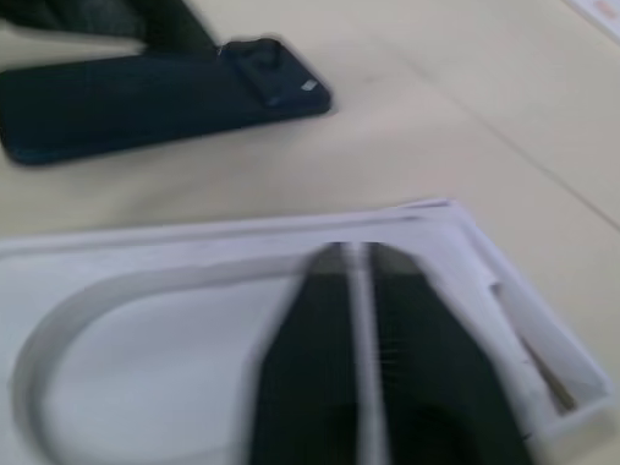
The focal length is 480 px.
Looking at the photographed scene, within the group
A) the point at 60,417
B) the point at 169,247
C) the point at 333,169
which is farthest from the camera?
the point at 333,169

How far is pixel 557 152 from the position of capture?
260 mm

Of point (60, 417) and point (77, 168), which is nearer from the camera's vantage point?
point (60, 417)

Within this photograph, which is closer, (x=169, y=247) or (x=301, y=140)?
(x=169, y=247)

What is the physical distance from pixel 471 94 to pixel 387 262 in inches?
9.60

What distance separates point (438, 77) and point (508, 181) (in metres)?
0.10

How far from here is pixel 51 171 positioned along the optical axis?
19.9cm

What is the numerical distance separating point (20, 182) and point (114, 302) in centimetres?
8.8

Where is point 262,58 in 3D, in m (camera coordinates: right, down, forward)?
(-0.027, -0.099, 0.272)

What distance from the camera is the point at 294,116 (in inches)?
9.95

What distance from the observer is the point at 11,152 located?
0.635 feet

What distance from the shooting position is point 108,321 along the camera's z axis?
137mm

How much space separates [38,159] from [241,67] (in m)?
0.12

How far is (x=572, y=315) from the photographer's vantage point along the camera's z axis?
0.582 feet

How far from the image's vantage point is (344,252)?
0.286 ft

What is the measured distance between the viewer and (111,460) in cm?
10.8

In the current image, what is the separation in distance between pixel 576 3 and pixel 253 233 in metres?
0.42

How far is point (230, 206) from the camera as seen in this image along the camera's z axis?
0.651 feet

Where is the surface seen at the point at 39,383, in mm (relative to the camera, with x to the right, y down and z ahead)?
(-65, 36, 116)

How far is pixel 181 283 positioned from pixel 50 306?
0.116 ft

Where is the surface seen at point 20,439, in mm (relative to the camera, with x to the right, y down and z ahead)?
(-62, 45, 104)

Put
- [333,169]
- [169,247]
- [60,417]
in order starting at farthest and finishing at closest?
[333,169]
[169,247]
[60,417]

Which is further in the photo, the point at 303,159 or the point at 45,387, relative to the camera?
the point at 303,159
